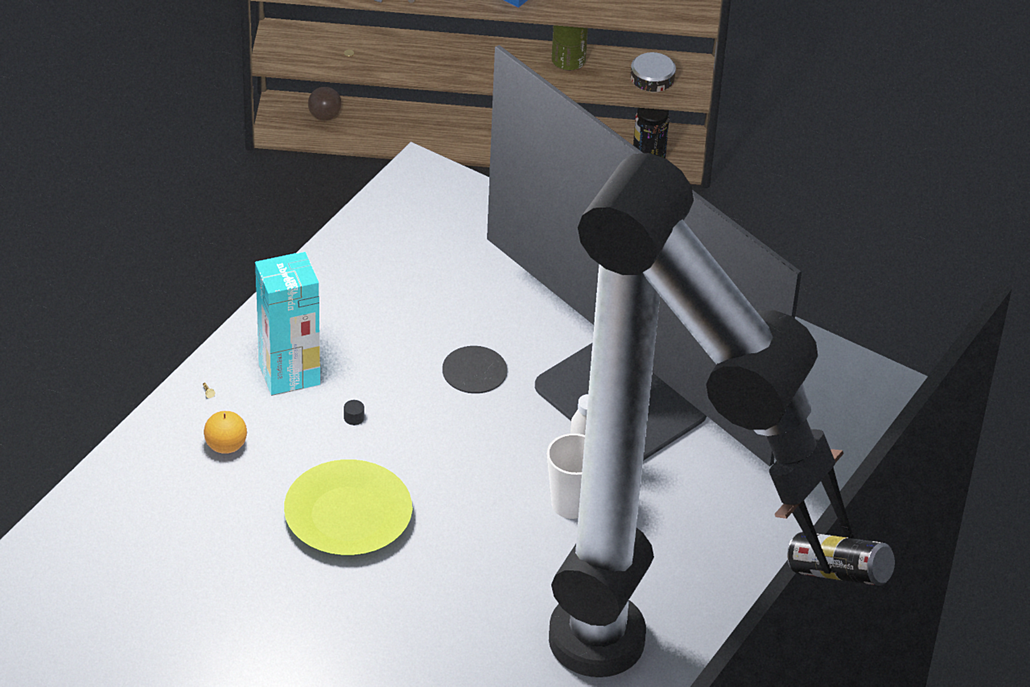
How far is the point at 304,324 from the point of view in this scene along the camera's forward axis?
4256mm

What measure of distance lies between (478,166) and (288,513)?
1.749 meters

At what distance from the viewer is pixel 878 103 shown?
19.561 ft

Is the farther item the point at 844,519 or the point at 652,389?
the point at 652,389

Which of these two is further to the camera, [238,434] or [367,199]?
[367,199]

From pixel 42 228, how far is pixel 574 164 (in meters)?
1.757

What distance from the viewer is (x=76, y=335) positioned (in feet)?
17.753

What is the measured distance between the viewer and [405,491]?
13.734ft

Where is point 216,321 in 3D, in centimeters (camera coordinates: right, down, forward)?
(-54.7, -4.1, 545.1)

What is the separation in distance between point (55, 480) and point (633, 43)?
1.621 metres

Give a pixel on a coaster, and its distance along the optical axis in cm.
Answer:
[474,369], 438.3 cm

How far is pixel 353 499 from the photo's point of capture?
4193mm

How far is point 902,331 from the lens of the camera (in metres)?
5.502

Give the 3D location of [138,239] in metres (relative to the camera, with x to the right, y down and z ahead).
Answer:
(-0.709, -0.196, 5.599)

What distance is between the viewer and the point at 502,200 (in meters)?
4.342

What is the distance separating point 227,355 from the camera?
4.391 metres

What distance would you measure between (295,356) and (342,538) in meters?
0.306

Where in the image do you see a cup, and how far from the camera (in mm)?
[566, 473], 4107 mm

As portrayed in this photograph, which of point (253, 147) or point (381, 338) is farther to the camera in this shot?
point (253, 147)
